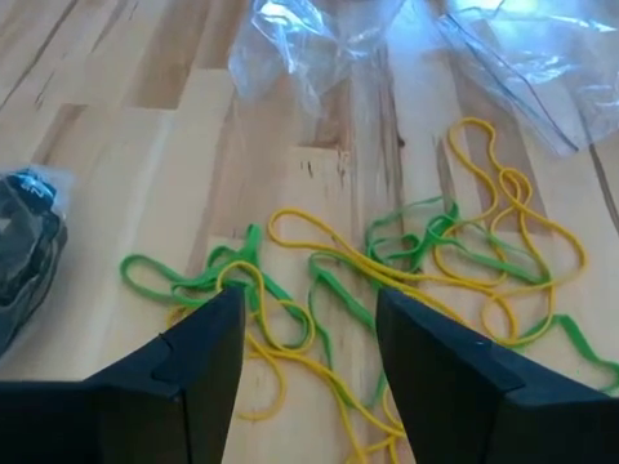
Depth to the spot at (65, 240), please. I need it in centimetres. It's 21.3 cm away.
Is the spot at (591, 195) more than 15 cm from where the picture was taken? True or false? True.
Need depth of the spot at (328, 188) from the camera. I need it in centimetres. The camera is 28.3 cm from the spot at (328, 188).
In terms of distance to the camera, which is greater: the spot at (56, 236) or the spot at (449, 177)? The spot at (449, 177) is further away.
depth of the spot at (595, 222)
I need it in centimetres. I'd estimate 29.1 cm.
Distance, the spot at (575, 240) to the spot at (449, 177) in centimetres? It comes to 8.7 cm.
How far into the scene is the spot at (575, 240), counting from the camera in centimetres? I'd estimate 28.0 cm.
